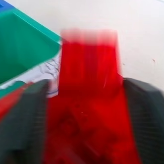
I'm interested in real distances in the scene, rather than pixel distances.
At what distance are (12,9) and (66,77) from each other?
172 millimetres

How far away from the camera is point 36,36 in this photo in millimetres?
211

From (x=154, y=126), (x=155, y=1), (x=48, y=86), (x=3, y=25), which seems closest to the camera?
(x=154, y=126)

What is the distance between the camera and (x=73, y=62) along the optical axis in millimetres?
102

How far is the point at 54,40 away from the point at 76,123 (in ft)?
0.274

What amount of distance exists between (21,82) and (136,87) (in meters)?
0.099

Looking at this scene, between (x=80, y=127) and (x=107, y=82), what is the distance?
9.1cm

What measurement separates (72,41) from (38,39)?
0.381 ft

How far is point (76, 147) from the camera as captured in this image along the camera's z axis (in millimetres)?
167

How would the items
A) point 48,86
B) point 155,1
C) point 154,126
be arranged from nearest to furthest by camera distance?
point 154,126
point 48,86
point 155,1

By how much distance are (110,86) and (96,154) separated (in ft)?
0.283

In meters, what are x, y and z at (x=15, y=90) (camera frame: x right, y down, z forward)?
(-0.048, 0.006, 0.141)

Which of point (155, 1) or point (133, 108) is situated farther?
point (155, 1)

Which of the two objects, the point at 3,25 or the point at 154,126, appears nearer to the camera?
the point at 154,126

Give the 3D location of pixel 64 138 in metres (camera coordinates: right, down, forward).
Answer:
(-0.016, 0.049, 0.172)

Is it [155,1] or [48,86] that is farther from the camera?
[155,1]

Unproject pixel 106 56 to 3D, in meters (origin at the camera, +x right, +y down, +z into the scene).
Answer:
(0.013, -0.014, 0.103)

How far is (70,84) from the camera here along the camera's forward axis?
0.098 meters

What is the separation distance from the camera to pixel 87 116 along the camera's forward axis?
180 mm

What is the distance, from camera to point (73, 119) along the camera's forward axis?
0.594 feet

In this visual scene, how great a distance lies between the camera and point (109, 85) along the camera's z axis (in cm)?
9.7

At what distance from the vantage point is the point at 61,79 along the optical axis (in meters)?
0.099

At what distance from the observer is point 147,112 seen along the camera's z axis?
0.072 metres
